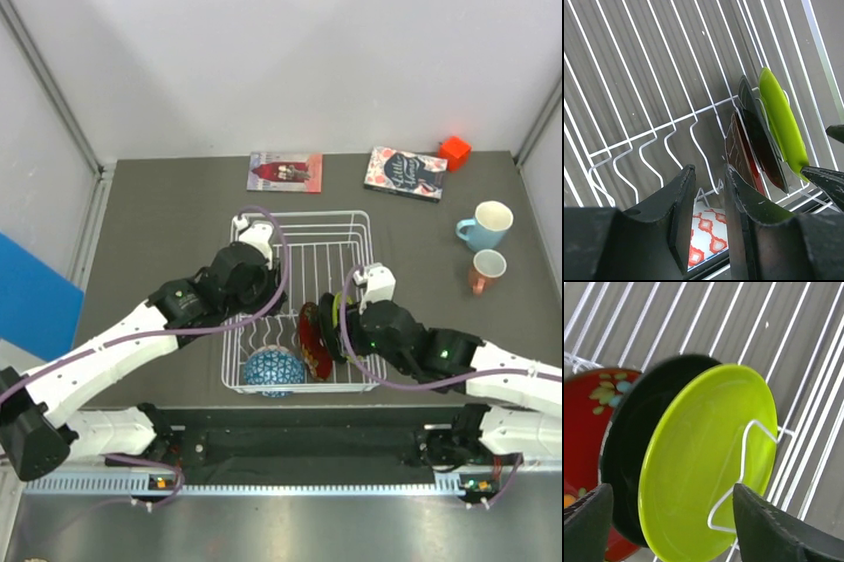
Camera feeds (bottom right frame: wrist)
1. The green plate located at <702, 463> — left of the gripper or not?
no
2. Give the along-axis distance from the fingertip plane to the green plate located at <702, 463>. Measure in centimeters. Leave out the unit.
4.1
